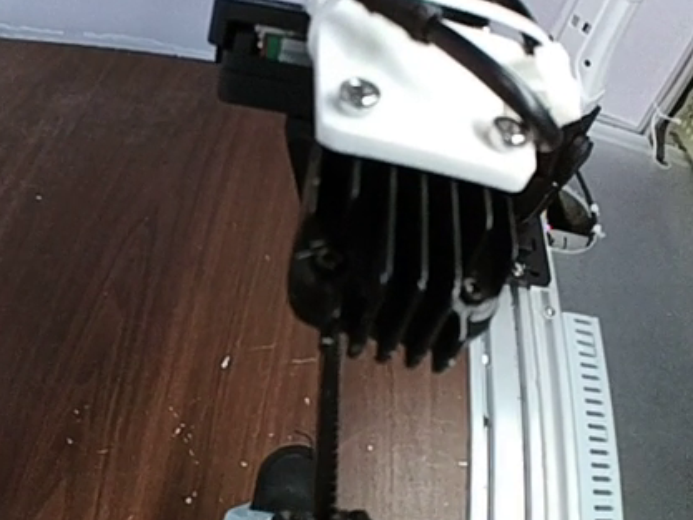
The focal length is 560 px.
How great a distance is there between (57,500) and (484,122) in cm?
34.9

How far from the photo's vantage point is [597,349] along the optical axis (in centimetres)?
45.3

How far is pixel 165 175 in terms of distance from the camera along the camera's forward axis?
19.24 inches

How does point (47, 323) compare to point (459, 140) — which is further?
point (47, 323)

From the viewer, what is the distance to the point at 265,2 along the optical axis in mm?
137

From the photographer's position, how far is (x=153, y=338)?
0.391m

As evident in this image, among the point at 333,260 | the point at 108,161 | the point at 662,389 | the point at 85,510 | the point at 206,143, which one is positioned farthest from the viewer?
the point at 206,143

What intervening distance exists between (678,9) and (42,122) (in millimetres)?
734

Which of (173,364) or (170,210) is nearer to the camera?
(173,364)

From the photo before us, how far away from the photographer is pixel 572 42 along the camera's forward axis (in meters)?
0.368

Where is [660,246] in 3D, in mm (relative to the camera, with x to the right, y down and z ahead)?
(345, -13, 550)

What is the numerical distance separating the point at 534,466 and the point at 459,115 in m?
0.360

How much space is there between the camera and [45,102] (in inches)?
20.61

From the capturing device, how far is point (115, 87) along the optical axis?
55.4 centimetres

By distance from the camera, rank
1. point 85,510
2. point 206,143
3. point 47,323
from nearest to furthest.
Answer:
point 85,510, point 47,323, point 206,143

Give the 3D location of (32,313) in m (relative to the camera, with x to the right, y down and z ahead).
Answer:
(-0.239, 0.042, 0.380)

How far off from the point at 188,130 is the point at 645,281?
1.587 ft

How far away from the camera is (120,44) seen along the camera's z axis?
62.4 cm

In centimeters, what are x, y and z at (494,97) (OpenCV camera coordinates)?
(2.6, -2.8, 9.3)

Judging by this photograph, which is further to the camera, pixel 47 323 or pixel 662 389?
pixel 662 389

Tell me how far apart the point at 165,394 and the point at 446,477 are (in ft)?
0.668

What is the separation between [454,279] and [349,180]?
21 mm

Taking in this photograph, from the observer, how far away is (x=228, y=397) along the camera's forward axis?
37.6 centimetres
